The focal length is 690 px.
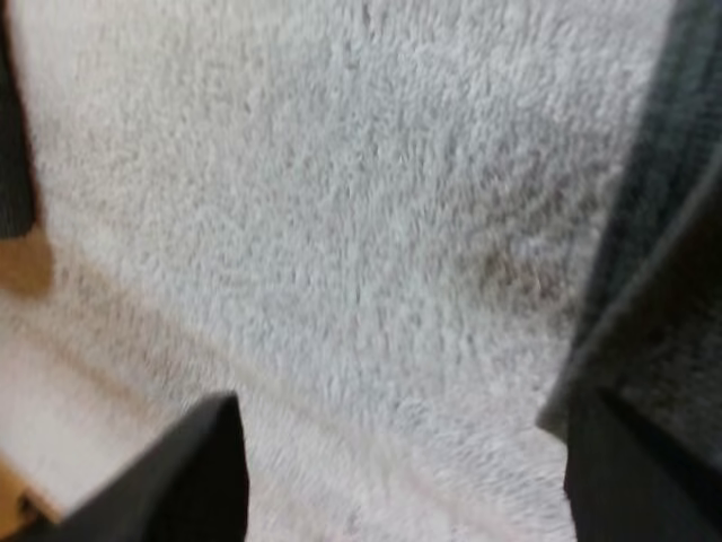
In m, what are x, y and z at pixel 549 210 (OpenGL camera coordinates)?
(0.041, 0.016, -0.156)

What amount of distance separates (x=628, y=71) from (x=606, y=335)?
0.057 m

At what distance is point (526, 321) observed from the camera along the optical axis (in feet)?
0.553

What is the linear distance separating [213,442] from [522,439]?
10.2 cm

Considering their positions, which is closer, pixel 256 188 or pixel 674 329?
pixel 674 329

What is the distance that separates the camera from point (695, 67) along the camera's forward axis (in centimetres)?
12.9

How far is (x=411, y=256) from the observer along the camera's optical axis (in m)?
0.185

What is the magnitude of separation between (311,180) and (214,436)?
0.365 feet

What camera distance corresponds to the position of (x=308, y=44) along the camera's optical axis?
18.6 cm

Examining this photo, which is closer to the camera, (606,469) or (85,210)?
(606,469)

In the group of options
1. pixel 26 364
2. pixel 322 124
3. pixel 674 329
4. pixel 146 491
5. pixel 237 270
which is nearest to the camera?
pixel 146 491

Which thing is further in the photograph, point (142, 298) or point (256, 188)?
point (142, 298)

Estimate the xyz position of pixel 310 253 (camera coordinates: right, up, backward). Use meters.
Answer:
(-0.018, 0.009, -0.208)

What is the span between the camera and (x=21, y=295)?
332 millimetres

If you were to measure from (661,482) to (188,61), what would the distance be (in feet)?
0.611

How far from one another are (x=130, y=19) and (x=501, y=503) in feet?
0.628

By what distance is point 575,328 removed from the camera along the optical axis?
16.1 centimetres

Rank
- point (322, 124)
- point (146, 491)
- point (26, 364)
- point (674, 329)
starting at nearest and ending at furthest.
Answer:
point (146, 491) → point (674, 329) → point (322, 124) → point (26, 364)

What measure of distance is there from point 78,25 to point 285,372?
0.145 metres

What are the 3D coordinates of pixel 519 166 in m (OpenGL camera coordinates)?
(0.034, 0.026, -0.158)

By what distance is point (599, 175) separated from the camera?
0.147 meters

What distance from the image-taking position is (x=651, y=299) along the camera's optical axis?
0.485ft

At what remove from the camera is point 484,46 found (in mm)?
155
